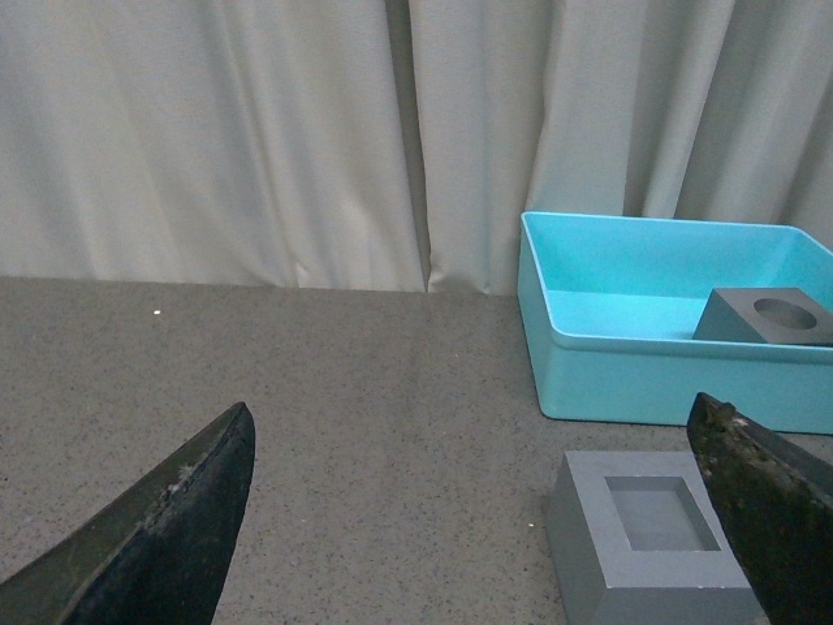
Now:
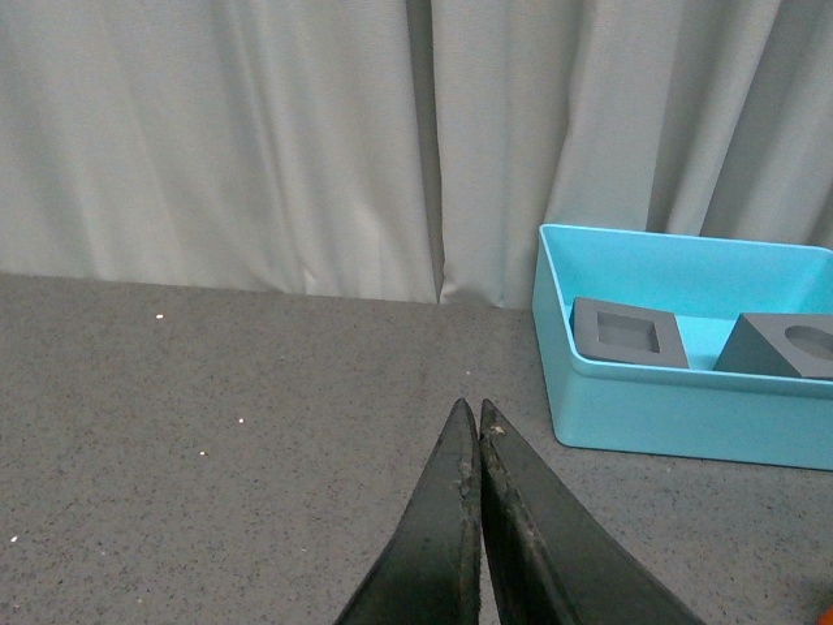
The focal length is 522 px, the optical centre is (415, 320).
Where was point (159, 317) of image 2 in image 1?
[156, 312]
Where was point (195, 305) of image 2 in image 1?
[191, 301]
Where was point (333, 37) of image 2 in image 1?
[317, 37]
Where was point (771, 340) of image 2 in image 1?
[740, 312]
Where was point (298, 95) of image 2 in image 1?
[285, 94]
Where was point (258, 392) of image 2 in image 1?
[255, 379]
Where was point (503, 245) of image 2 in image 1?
[486, 233]
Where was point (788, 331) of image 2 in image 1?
[756, 303]
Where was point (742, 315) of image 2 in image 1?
[714, 290]
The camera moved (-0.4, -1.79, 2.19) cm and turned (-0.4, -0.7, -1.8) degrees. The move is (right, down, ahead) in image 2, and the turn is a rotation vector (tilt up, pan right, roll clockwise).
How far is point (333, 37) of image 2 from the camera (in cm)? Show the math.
In image 1: (317, 37)
Lens distortion: small
Without the rotation = (317, 37) rotated by (0.4, 0.7, 1.8) degrees = (332, 30)
Disparity in y = 30 - 37 = -7 px, too small to triangulate
Depth by eye: about 47.0 cm
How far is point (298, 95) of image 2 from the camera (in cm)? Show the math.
In image 1: (285, 94)
Lens distortion: small
Without the rotation = (285, 94) rotated by (0.4, 0.7, 1.8) degrees = (299, 86)
Disparity in y = 86 - 95 = -9 px, too small to triangulate
Depth by eye: about 49.8 cm
